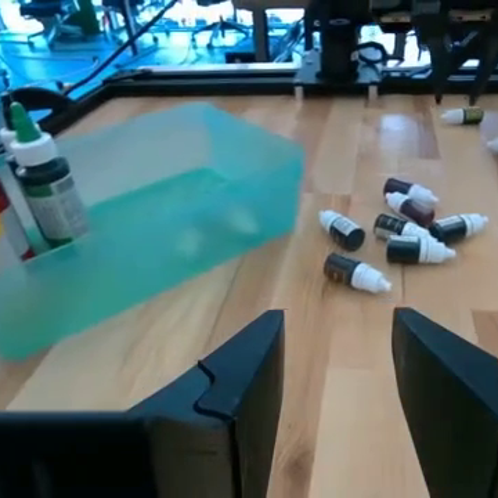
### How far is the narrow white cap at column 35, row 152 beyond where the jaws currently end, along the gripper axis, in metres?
Roughly 0.216 metres ahead of the tips.

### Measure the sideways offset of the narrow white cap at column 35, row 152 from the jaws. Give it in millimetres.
Approximately 195 millimetres left.

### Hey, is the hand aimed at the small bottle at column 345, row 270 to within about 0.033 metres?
No.

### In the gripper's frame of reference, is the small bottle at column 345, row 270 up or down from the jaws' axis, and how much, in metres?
You'd move 0.060 metres down.

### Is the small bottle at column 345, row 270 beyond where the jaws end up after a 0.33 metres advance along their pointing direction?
No.

